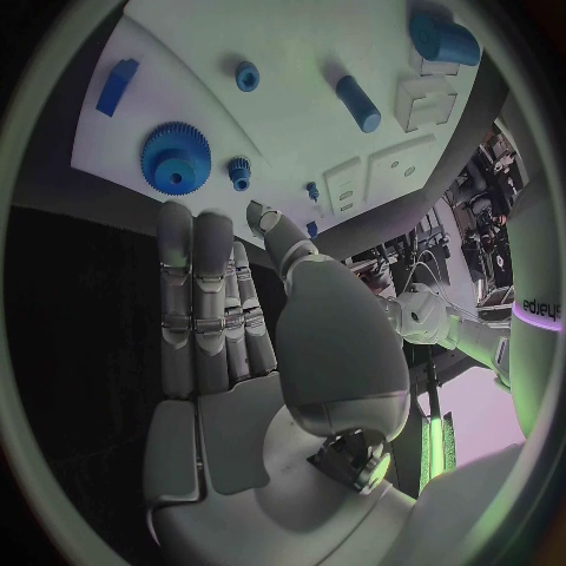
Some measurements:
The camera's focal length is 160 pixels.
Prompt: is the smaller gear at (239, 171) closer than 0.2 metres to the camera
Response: yes

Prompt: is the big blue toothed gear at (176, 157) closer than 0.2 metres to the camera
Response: yes

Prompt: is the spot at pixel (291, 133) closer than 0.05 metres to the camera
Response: no

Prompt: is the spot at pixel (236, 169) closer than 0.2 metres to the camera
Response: yes

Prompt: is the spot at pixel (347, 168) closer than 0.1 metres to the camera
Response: no

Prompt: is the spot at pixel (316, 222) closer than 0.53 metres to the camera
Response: yes

